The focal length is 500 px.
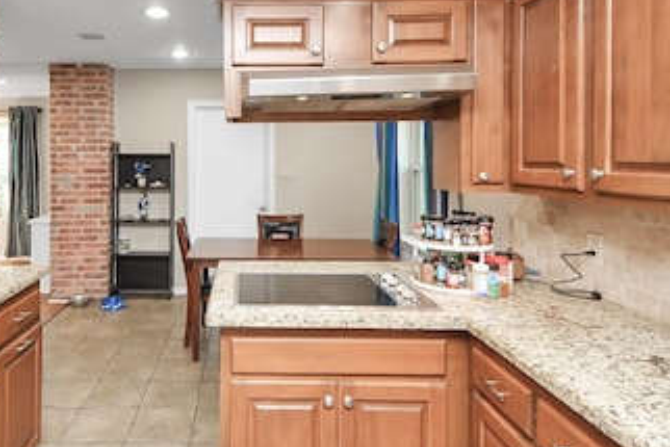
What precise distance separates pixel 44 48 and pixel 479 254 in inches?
145

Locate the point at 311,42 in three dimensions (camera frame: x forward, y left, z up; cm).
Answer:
(202, 11, 76)

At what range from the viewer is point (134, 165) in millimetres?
4889

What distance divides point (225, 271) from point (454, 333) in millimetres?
1074

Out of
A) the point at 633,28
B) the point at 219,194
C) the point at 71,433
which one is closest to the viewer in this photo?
the point at 633,28

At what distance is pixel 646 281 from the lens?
1970 millimetres

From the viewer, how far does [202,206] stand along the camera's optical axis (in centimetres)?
512

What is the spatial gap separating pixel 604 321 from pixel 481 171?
2.21ft

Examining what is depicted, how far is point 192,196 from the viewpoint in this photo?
5.07m

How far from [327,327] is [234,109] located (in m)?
0.96

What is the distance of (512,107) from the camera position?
85.0 inches

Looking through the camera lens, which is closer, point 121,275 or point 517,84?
point 517,84

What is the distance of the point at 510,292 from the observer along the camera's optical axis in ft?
7.16

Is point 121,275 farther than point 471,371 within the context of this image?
Yes

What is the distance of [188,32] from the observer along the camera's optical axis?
11.3 ft

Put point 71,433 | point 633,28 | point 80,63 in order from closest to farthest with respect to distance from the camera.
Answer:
point 633,28 → point 71,433 → point 80,63

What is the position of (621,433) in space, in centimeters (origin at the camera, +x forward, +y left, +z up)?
(122, -55, -40)

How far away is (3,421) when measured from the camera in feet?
6.33

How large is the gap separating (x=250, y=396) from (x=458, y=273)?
0.95 meters

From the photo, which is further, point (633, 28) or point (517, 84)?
point (517, 84)

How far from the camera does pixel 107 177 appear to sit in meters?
4.63

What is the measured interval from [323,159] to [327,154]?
6 cm

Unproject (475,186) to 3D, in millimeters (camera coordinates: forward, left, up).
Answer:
(2241, -548, 177)
